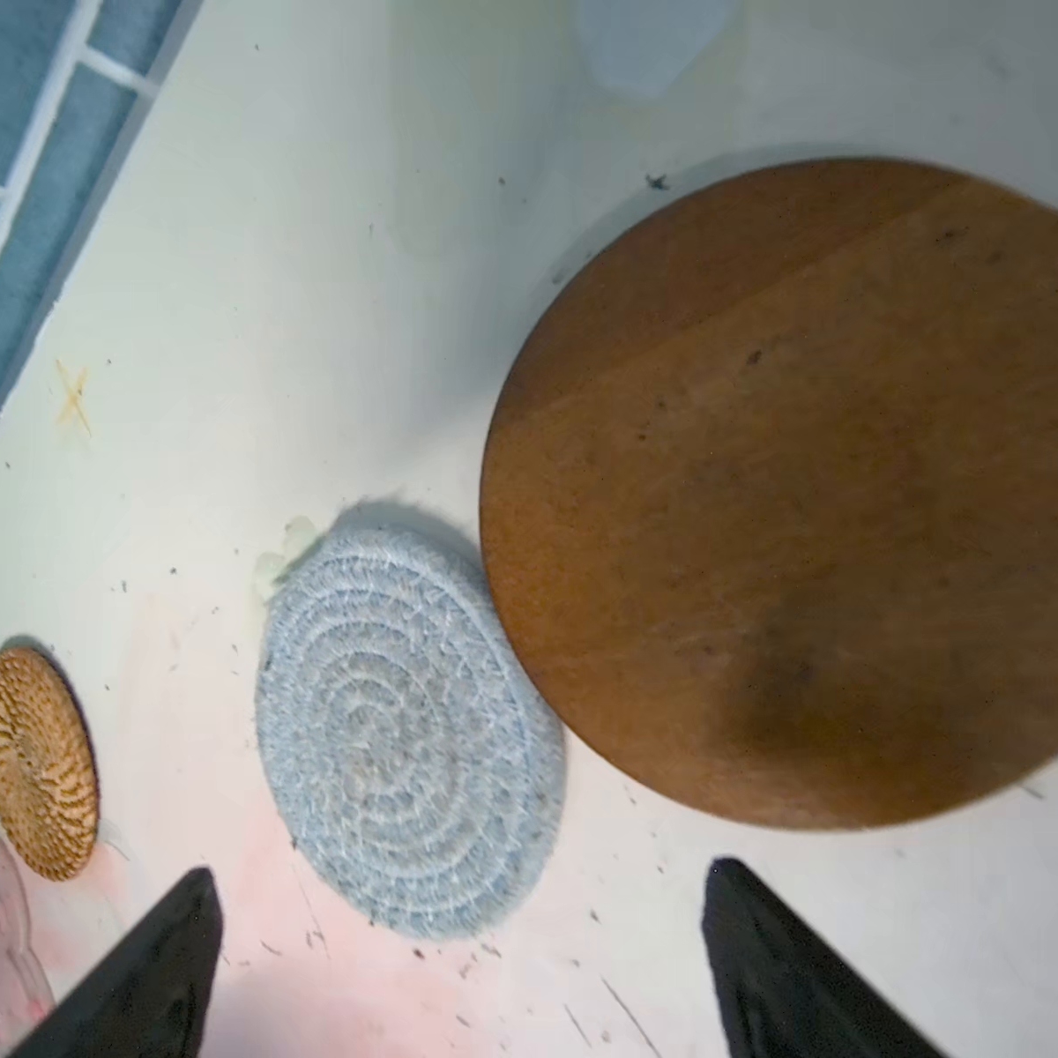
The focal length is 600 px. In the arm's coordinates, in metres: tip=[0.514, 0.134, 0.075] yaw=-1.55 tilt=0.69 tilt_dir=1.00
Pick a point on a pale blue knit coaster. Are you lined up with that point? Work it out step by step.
Pale blue knit coaster: at (409, 729)
Where the gripper would land, going straight down: (587, 756)
Gap right in the picture ≈ -0.049 m
Gap up in the picture ≈ -0.002 m
Picture right, in the arm's axes = (cos(yaw), sin(yaw)) = (cos(-1.55), sin(-1.55)) = (0.021, -1.000)
Picture up, in the arm's axes = (-sin(yaw), cos(yaw)) = (1.000, 0.021)
Move = gap right × picture right + gap up × picture up = -0.049 × (0.021, -1.000) + (-0.002) × (1.000, 0.021) = (-0.003, 0.049) m
Goal = tip + move = (0.514, 0.134) + (-0.003, 0.049) = (0.511, 0.183) m
Length of the move = √((-0.003)² + 0.049²) = 0.049 m
Lined up (within 0.02 m)? 0.049 ≥ 0.02, so no
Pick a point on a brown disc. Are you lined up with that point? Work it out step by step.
Brown disc: at (850, 494)
Where the gripper would land, going straight down: (587, 756)
Gap right in the picture ≈ 0.049 m
Gap up in the picture ≈ 0.058 m
Picture right, in the arm's axes = (cos(yaw), sin(yaw)) = (cos(-1.55), sin(-1.55)) = (0.021, -1.000)
Picture up, in the arm's axes = (-sin(yaw), cos(yaw)) = (1.000, 0.021)
Move = gap right × picture right + gap up × picture up = 0.049 × (0.021, -1.000) + 0.058 × (1.000, 0.021) = (0.059, -0.048) m
Goal = tip + move = (0.514, 0.134) + (0.059, -0.048) = (0.573, 0.086) m
Length of the move = √(0.059² + (-0.048)²) = 0.076 m
Lined up (within 0.02 m)? 0.076 ≥ 0.02, so no
